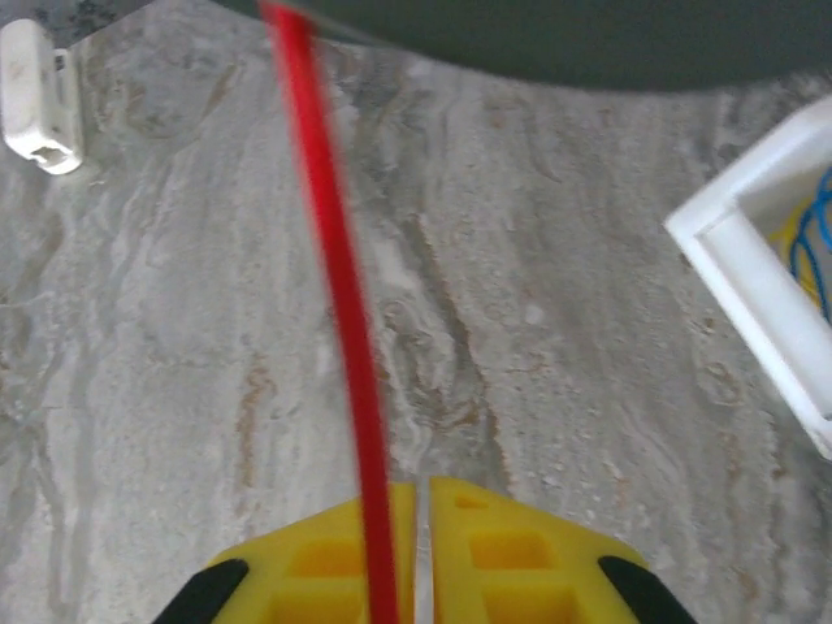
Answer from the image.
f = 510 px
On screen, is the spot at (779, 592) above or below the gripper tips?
below
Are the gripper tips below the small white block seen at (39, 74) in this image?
yes
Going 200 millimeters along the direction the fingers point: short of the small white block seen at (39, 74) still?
yes
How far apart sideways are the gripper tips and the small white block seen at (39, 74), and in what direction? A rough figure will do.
left: 25 centimeters
